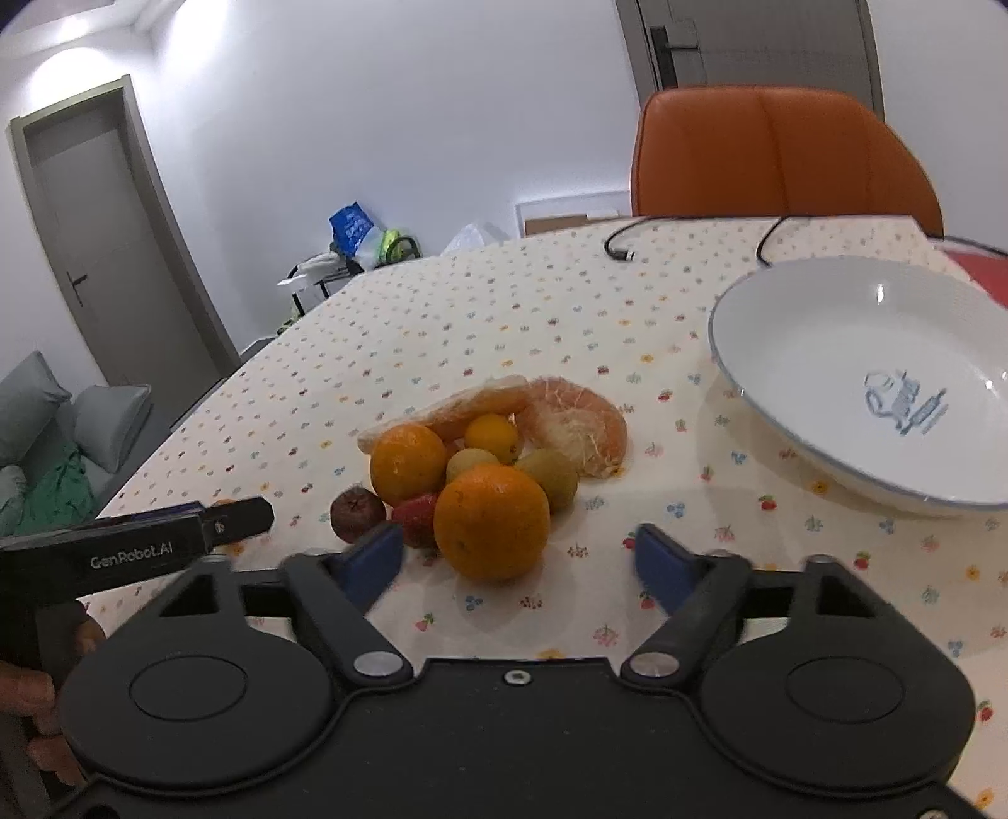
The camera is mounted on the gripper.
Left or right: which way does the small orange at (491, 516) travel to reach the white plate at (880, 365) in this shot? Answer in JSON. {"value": "right"}
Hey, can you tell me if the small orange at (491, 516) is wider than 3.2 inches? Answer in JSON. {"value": false}
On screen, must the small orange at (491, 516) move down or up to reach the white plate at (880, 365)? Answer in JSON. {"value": "up"}
